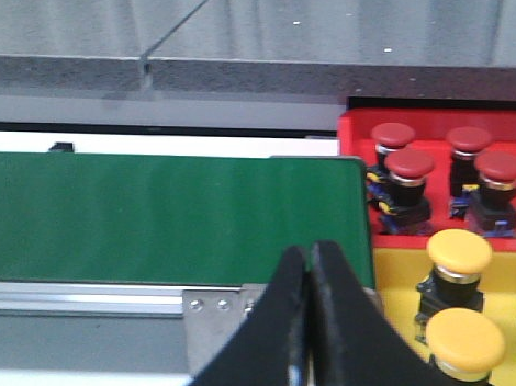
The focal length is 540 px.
<question>If the yellow button located at (460,250) slid sideways at a constant speed, which way, left or right, would get it out of the photo later?</question>
<answer>Left.</answer>
<question>To push the round red mushroom-head button located at (502,167) off the nearer of the photo's left and right edges, which side of it do I poke, right or left?</question>
<answer>Left.</answer>
